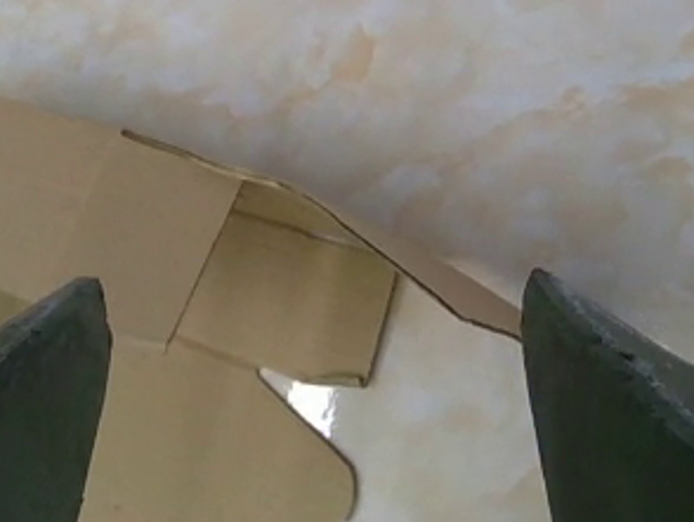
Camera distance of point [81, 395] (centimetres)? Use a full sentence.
In this image, the depth of point [81, 395] is roughly 13.3 cm.
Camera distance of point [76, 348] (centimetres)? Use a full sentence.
In this image, the depth of point [76, 348] is roughly 12.9 cm.
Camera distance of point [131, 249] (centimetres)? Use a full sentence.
In this image, the depth of point [131, 249] is roughly 22.0 cm.
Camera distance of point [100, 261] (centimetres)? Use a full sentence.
In this image, the depth of point [100, 261] is roughly 22.2 cm.
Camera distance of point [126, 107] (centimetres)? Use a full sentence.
In this image, the depth of point [126, 107] is roughly 36.1 cm.
